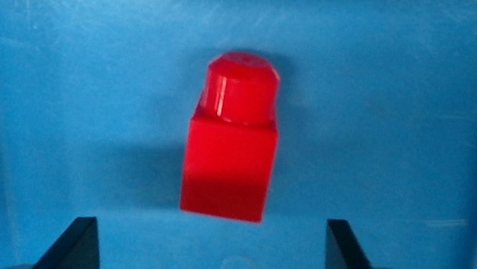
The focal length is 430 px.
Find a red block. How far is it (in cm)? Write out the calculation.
Location: (231, 146)
Opposite edges: (189, 127), (277, 142)
Apparent size = sqrt((277 - 189)**2 + (142 - 127)**2) = 89 px
Actual size ~ 3.0 cm
Distance from the camera = focal length * actual size / apparent size = 430 * 3.0 / 89 = 14.5 cm
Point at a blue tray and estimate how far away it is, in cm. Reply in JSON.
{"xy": [410, 38], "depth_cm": 16.2}
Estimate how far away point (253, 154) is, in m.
0.145
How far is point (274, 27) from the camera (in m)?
0.163
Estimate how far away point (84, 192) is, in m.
0.187
